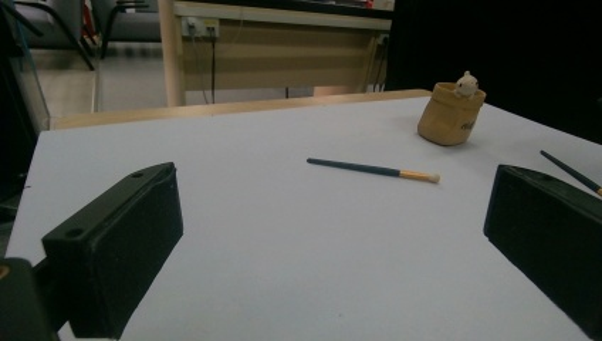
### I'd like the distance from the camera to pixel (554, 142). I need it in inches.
20.4 in.

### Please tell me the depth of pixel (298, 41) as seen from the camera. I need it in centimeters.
173.5 cm.

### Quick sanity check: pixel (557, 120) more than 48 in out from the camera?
No.

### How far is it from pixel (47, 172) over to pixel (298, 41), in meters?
1.630 m.

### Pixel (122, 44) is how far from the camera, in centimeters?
366.0 cm.

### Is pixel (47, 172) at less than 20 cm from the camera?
No.

